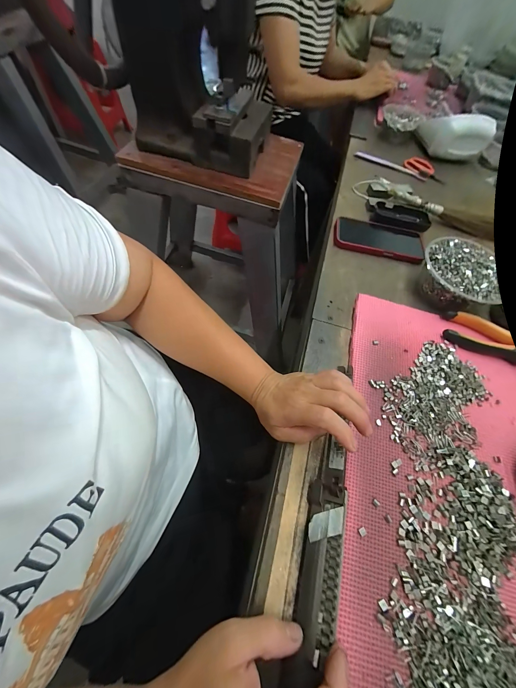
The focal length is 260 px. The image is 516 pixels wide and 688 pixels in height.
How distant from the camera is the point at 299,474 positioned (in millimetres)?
284

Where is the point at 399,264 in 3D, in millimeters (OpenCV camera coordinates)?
(257, -143, 465)

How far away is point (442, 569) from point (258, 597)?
174 mm

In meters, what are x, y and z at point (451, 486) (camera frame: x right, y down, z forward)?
(0.211, 0.156, 0.280)

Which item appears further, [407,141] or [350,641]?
[407,141]

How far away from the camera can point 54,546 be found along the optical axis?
15.6 cm

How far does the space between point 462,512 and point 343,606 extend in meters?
0.153

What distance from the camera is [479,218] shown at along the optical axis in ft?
1.743

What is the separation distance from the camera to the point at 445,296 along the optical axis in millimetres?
393

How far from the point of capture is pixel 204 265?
51.22 inches

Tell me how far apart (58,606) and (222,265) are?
1.297 metres

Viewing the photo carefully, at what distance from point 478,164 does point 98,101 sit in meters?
2.198

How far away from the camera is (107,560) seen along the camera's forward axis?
199 mm

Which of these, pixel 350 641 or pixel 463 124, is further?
pixel 463 124

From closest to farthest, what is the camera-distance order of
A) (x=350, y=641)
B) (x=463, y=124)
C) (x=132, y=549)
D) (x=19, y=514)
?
(x=19, y=514), (x=350, y=641), (x=132, y=549), (x=463, y=124)

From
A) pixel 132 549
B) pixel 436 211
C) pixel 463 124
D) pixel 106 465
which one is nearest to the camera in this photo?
pixel 106 465

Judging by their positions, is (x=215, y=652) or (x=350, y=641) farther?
(x=350, y=641)

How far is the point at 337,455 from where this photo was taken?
27.3cm

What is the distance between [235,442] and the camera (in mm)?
390

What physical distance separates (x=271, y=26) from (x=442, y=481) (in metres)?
1.087

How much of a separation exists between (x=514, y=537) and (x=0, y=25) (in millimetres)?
1870

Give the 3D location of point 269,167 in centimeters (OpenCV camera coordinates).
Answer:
(2.9, -45.3, 65.9)

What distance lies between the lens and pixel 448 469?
0.943ft
